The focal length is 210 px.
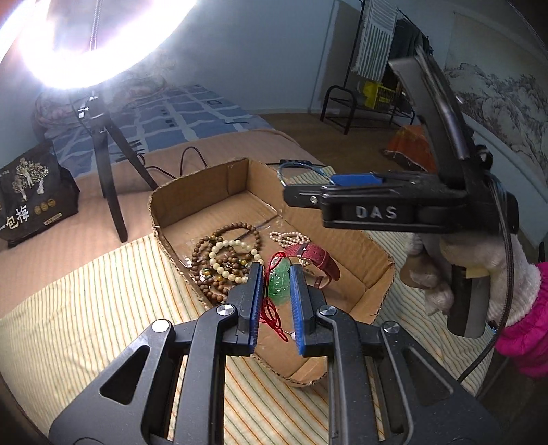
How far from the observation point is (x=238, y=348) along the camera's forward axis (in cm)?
6.5

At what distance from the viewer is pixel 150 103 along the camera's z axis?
775mm

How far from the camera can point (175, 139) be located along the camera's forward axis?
502mm

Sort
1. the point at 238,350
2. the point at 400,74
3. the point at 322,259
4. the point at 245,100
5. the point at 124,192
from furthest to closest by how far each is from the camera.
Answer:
the point at 245,100 > the point at 124,192 > the point at 322,259 > the point at 400,74 > the point at 238,350

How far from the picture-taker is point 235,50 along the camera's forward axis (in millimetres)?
1201

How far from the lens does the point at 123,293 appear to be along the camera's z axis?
18.9 centimetres

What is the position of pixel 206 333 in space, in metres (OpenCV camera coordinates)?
(-0.024, 0.041, 0.063)

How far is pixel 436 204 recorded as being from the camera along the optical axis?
0.267ft

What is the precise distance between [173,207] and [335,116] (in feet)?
7.197

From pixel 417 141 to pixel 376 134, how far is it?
777 mm

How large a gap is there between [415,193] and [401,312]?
217 millimetres

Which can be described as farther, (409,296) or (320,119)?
(320,119)

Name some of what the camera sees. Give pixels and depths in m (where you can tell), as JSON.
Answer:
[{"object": "green jade pendant", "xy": [278, 288], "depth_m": 0.117}, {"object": "striped cloth", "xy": [86, 307]}, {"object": "open cardboard box", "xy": [204, 174], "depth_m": 0.276}]

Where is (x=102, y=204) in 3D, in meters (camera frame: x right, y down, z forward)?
(-0.309, -0.021, 0.287)

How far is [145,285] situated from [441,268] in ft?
0.953

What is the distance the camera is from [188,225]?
0.272 meters

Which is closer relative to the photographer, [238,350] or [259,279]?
[238,350]

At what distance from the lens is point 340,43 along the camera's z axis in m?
1.519
